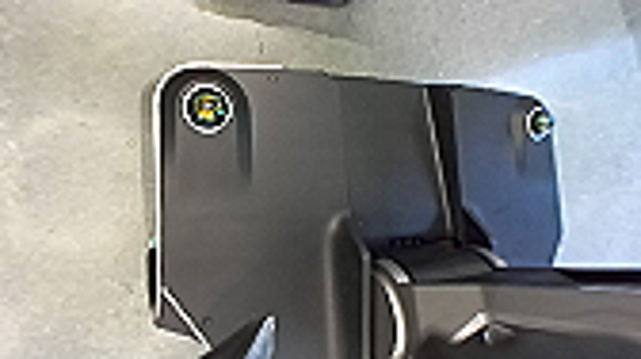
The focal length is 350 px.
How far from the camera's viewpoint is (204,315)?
1.263 ft

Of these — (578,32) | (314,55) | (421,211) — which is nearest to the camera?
(421,211)

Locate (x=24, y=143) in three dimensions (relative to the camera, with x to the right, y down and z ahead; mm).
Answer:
(-496, -61, 580)

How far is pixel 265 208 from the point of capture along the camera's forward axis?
1.358 feet

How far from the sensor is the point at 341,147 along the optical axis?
1.492 feet

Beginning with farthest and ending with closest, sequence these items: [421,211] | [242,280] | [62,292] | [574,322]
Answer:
1. [62,292]
2. [421,211]
3. [242,280]
4. [574,322]

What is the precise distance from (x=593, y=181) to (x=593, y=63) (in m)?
0.386

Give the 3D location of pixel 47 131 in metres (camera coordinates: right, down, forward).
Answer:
(-0.465, -0.082, 0.589)

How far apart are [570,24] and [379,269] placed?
1128mm

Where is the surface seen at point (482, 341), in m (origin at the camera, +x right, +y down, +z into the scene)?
(0.134, 0.134, 0.286)

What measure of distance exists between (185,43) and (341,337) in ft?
1.919

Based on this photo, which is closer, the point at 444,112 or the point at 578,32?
the point at 444,112

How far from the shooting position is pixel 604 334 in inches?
9.58

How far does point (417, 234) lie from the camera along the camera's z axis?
0.514m

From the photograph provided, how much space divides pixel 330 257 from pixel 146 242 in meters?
0.400

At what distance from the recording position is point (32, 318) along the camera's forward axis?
593mm

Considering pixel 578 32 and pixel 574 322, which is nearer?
pixel 574 322

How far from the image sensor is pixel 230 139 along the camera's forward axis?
406 mm

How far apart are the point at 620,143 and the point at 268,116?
1341 millimetres

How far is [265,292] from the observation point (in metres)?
0.404

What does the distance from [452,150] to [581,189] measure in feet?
2.890

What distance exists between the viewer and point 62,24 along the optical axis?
59.8 cm

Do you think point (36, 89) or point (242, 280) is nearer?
point (242, 280)
